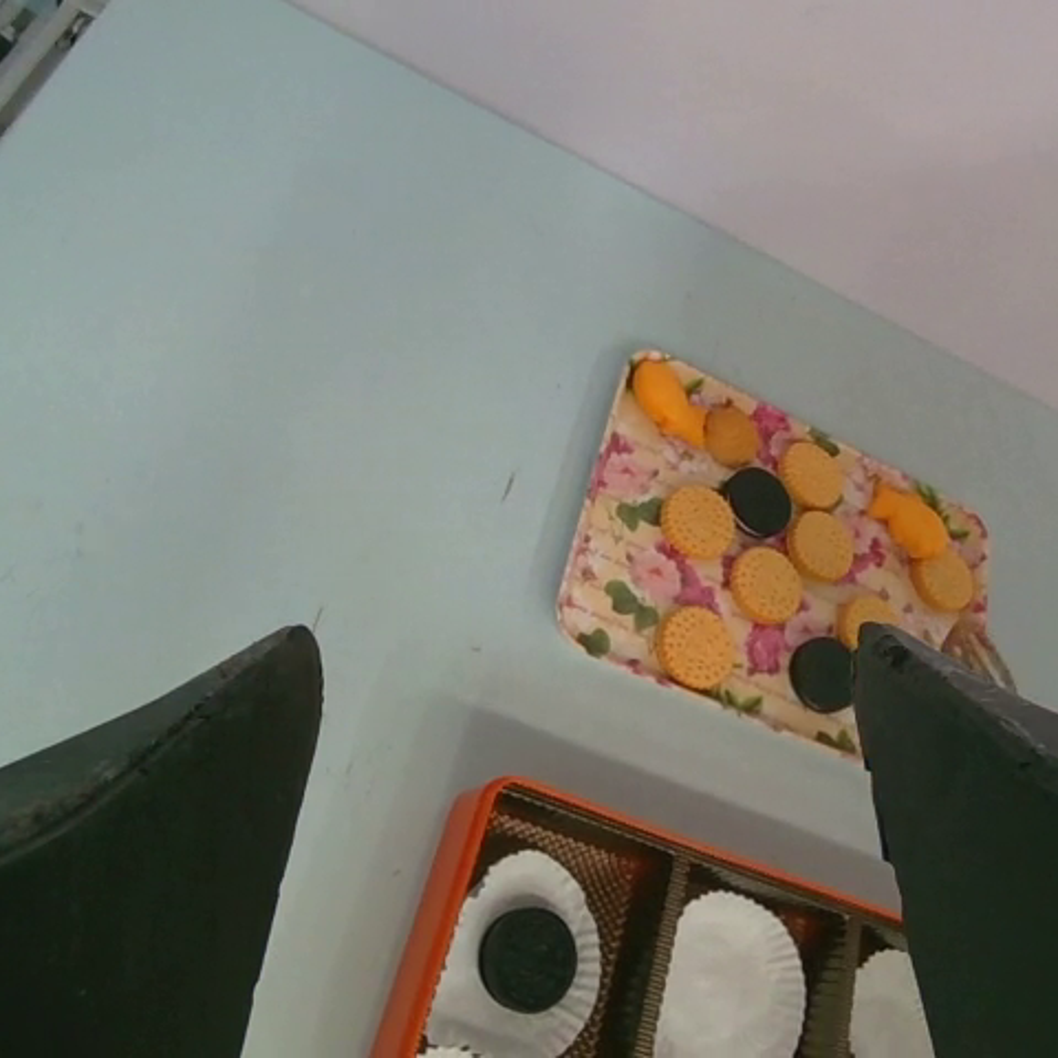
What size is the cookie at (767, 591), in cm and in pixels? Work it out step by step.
Physical span ~ 4.8 cm
Edges: (767, 547), (767, 624)
Apparent span = 624 - 547 = 77 px
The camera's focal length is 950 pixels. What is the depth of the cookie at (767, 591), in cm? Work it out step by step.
Depth = focal length * physical span / apparent span = 950 * 4.8 / 77 = 59.2 cm
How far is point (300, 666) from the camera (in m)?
0.14
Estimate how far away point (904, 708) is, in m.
0.12
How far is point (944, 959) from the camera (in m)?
0.11
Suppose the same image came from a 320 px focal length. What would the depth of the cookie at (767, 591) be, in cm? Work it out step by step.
Depth = focal length * physical span / apparent span = 320 * 4.8 / 77 = 19.9 cm
